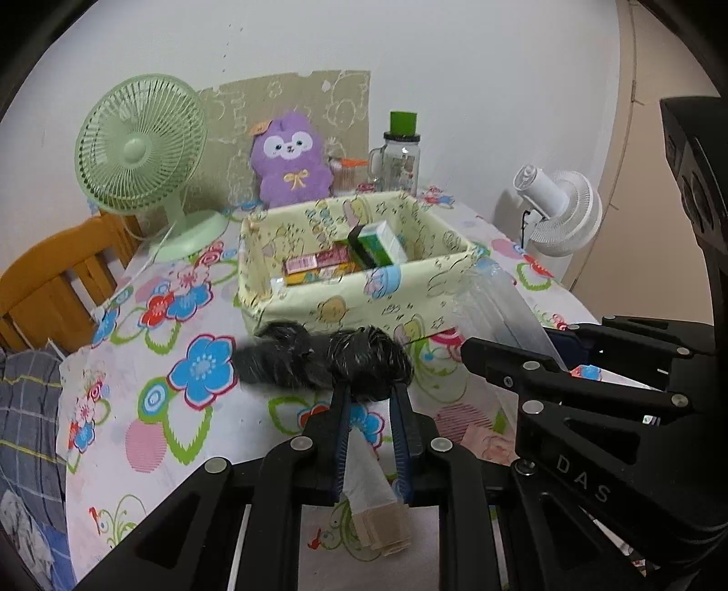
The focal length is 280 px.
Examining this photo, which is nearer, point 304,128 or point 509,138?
point 304,128

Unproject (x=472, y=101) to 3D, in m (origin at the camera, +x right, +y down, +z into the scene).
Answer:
(0.270, -0.558, 0.522)

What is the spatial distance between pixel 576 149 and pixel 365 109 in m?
0.855

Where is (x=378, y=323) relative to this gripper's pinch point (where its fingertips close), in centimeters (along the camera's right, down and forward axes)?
(0.9, -3.0, 9.5)

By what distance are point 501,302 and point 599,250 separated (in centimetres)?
125.7

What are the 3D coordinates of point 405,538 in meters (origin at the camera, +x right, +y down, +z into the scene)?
(0.025, 0.146, 0.141)

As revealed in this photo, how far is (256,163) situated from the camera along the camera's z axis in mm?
432

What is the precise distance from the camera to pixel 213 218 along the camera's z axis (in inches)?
17.91

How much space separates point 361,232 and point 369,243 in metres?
0.016

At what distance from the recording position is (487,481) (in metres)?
0.063

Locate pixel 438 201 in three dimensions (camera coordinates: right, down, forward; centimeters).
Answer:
(15.1, -24.8, 54.4)

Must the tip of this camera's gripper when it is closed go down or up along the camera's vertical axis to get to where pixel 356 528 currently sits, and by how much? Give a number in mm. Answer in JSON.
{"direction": "down", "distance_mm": 109}

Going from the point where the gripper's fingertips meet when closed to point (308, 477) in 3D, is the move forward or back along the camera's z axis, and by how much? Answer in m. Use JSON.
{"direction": "back", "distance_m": 0.063}

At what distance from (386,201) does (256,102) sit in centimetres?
38.8

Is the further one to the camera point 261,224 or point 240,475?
point 261,224

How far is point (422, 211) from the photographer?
0.925 feet

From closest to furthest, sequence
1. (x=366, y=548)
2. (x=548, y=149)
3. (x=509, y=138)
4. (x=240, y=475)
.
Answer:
(x=240, y=475), (x=366, y=548), (x=509, y=138), (x=548, y=149)

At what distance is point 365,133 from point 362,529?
67.2 centimetres

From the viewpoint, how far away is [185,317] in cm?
29.8

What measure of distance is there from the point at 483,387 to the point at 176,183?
18.85 inches

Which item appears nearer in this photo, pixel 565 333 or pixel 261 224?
pixel 565 333

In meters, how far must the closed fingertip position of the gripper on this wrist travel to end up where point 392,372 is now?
0.024

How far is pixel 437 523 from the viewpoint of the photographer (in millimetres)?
156

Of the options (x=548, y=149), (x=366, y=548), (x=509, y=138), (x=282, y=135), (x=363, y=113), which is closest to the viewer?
(x=366, y=548)

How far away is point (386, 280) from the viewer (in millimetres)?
196

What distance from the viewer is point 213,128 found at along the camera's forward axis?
404 mm

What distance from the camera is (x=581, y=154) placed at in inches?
28.30
